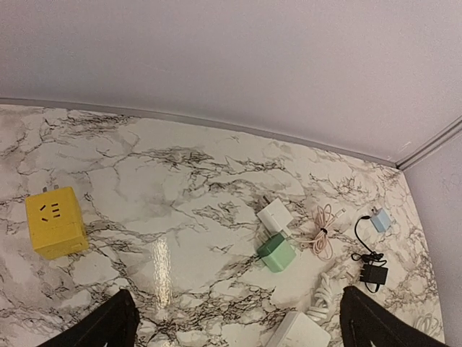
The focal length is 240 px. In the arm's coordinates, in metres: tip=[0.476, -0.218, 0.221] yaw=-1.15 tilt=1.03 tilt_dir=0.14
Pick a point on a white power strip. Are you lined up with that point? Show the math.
White power strip: at (297, 332)
Going straight down, the gripper lands at: (165, 306)
Gap right in the picture ≈ 0.171 m
Gap up in the picture ≈ -0.037 m
Picture right, in the arm's axes = (cos(yaw), sin(yaw)) = (cos(-1.15), sin(-1.15)) = (0.408, -0.913)
Picture up, in the arm's axes = (-sin(yaw), cos(yaw)) = (0.913, 0.408)
Move = gap right × picture right + gap up × picture up = 0.171 × (0.408, -0.913) + (-0.037) × (0.913, 0.408) = (0.036, -0.171) m
Goal = tip + move = (0.476, -0.218) + (0.036, -0.171) = (0.512, -0.389) m
Length of the move = √(0.036² + (-0.171)²) = 0.175 m
Lined up (within 0.02 m)? 0.175 ≥ 0.02, so no
